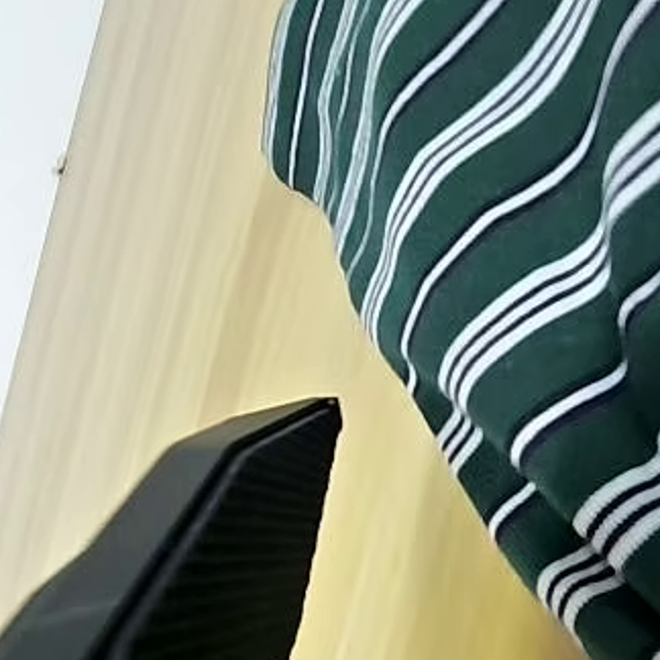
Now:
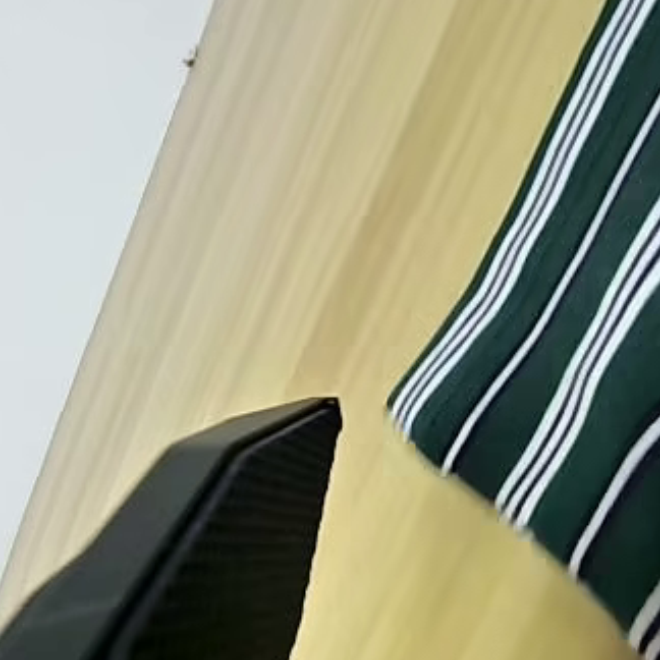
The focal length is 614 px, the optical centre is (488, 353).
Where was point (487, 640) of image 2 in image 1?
[398, 490]
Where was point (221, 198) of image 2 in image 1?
[112, 272]
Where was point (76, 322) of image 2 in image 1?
out of view
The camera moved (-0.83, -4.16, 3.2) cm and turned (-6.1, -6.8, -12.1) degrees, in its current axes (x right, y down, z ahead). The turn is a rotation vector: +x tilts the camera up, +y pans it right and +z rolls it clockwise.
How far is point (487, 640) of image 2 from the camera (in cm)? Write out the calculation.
Match in image 1: (398, 490)
Lens distortion: small
Corrected for the turn = (398, 490) rotated by (6.1, 6.8, 12.1) degrees = (453, 408)
Shift in y = 408 − 640 = -232 px
Pixels from centre = 408 − 353 = 55 px
Depth = (focal length × move down − pixels from centre × move ahead) ÷ shift = (614 × (-4.16) − 55 × 3.2) ÷ (-232) = (-2554.24 − 176) ÷ (-232) = -2730.24 ÷ (-232) = 11.8 cm
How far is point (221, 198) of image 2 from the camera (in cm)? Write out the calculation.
Match in image 1: (112, 272)
Lens distortion: small
Corrected for the turn = (112, 272) rotated by (6.1, 6.8, 12.1) degrees = (228, 144)
Shift in y = 144 − 198 = -54 px
Pixels from centre = 144 − 353 = -209 px
Depth = (focal length × move down − pixels from centre × move ahead) ÷ shift = (614 × (-4.16) − (-209) × 3.2) ÷ (-54) = (-2554.24 − (-668.8)) ÷ (-54) = -1885.44 ÷ (-54) = 34.9 cm
